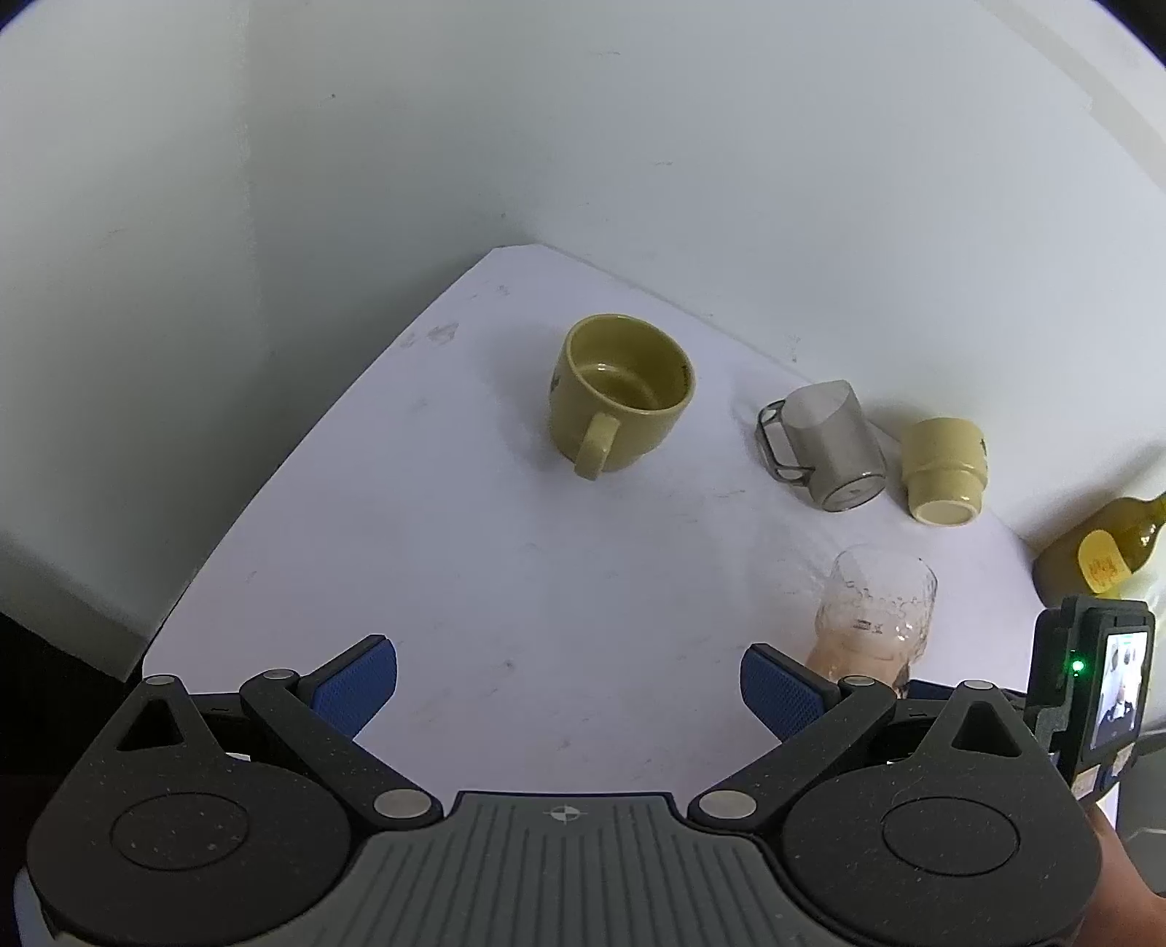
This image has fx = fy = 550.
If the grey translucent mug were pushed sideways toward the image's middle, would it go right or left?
left
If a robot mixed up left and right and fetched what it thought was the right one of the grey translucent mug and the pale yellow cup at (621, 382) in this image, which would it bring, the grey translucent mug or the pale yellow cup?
the pale yellow cup
